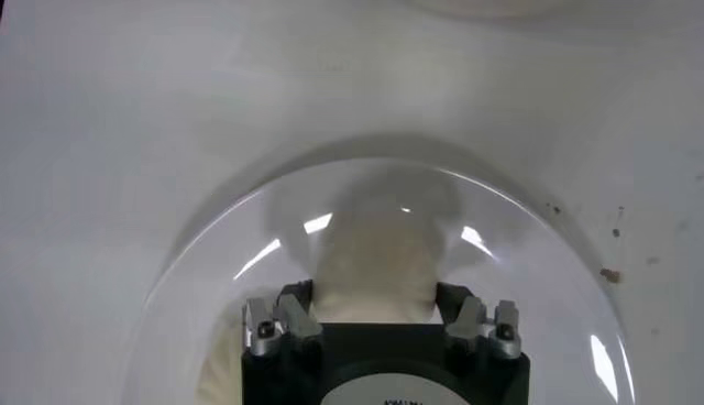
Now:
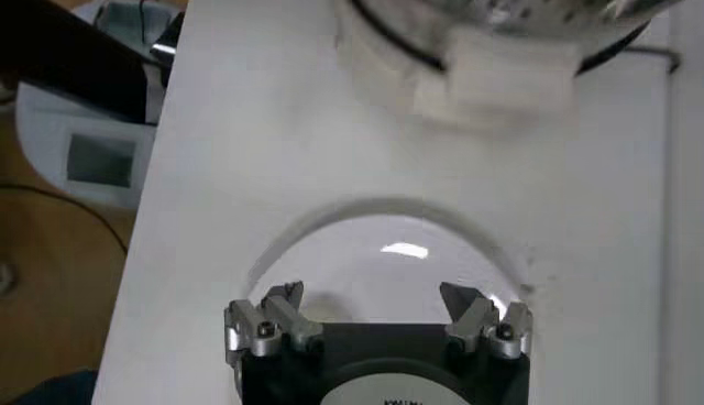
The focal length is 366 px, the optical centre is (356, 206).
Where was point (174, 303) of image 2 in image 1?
[44, 309]
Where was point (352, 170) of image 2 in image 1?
[324, 89]
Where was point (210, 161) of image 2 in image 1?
[94, 81]
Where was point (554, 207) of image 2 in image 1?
[656, 144]
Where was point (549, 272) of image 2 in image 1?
[646, 249]
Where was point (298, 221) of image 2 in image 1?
[238, 175]
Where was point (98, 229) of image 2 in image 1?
hidden
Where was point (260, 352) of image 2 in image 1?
on the gripper
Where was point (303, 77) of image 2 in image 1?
out of view
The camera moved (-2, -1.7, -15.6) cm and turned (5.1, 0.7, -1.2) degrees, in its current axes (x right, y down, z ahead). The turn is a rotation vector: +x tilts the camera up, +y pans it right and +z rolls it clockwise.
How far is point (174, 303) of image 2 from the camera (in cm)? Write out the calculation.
Match in image 1: (44, 309)
Lens distortion: small
Without the rotation = (44, 309) rotated by (-5.1, -0.7, 1.2) degrees = (24, 340)
Disparity in x = 24 - 174 = -150 px
Pixels from centre = 24 - 356 = -332 px
Depth = (focal length × move right - pixels from centre × move ahead) / disparity = (366 × (-2) - (-332) × (-15.6)) / (-150) = (-732 - 5179.2) / (-150) = -5911.2 / (-150) = 39.4 cm
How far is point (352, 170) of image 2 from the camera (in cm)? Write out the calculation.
Match in image 1: (324, 89)
Lens distortion: small
Without the rotation = (324, 89) rotated by (-5.1, -0.7, 1.2) degrees = (322, 123)
Disparity in y = 123 - 170 = -47 px
Pixels from centre = 123 - 206 = -83 px
Depth = (focal length × move down - pixels from centre × move ahead) / disparity = (366 × (-1.7) - (-83) × (-15.6)) / (-47) = (-622.2 - 1294.8) / (-47) = -1917 / (-47) = 40.8 cm
